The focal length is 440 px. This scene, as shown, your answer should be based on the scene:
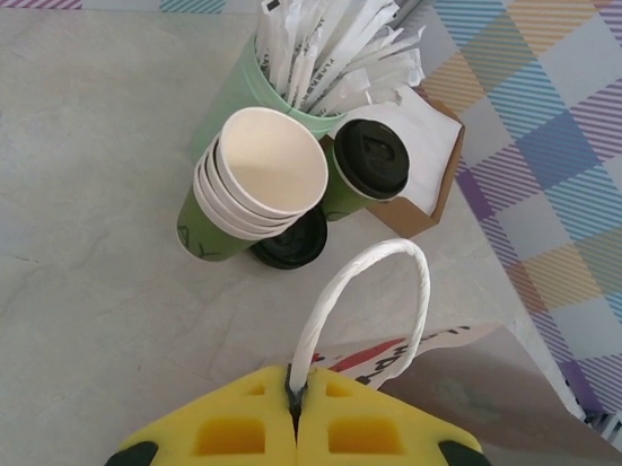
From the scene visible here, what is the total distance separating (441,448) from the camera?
62mm

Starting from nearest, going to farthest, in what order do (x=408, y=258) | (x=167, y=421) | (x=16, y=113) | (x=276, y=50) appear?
(x=167, y=421)
(x=276, y=50)
(x=16, y=113)
(x=408, y=258)

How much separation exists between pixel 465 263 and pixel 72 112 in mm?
530

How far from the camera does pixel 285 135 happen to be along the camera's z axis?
34.8 cm

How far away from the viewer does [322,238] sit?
0.48 m

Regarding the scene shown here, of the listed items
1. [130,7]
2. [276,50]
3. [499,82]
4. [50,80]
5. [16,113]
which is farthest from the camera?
[499,82]

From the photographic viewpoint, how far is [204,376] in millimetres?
392

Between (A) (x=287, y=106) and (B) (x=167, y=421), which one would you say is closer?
(B) (x=167, y=421)

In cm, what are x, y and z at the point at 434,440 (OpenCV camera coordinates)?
(1.8, 3.0, 6.4)

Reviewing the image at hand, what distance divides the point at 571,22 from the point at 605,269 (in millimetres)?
350

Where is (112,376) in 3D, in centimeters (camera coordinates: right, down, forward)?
(-16.1, 11.6, 35.3)

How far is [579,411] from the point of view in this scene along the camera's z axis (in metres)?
0.67

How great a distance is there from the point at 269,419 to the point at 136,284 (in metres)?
0.35

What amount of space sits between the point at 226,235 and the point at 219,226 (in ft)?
0.04

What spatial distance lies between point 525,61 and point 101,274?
640 millimetres

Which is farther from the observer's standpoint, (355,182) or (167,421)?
(355,182)

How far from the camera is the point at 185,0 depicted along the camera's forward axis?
1.709 ft

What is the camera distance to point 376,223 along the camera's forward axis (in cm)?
57.8

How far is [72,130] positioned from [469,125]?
0.60m

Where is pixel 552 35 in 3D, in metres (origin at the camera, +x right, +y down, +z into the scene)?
(0.337, -0.276, 0.622)

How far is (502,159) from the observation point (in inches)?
28.35

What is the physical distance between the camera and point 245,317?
17.06 inches

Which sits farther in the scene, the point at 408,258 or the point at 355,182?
the point at 408,258
